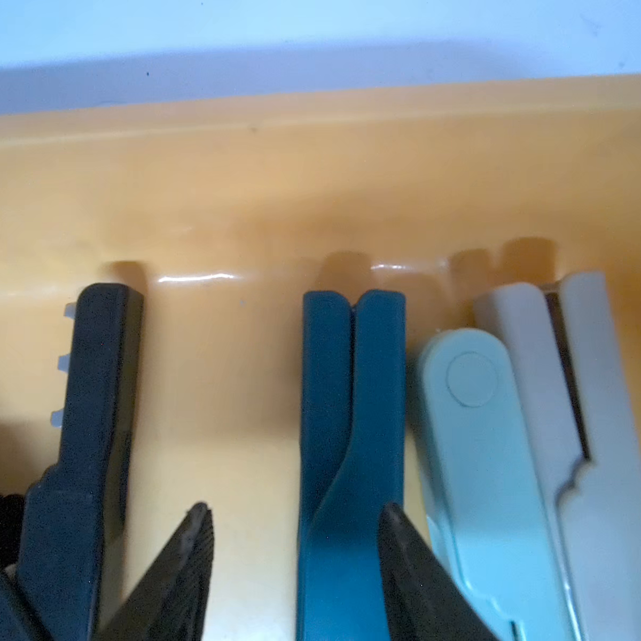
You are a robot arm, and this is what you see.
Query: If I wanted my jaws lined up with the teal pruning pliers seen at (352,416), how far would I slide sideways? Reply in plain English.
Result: 1.7 cm right, approximately.
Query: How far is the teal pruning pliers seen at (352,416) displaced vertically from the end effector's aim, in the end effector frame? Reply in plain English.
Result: Jog 1.1 cm up.
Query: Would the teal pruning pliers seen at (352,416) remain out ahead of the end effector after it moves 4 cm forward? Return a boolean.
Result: false
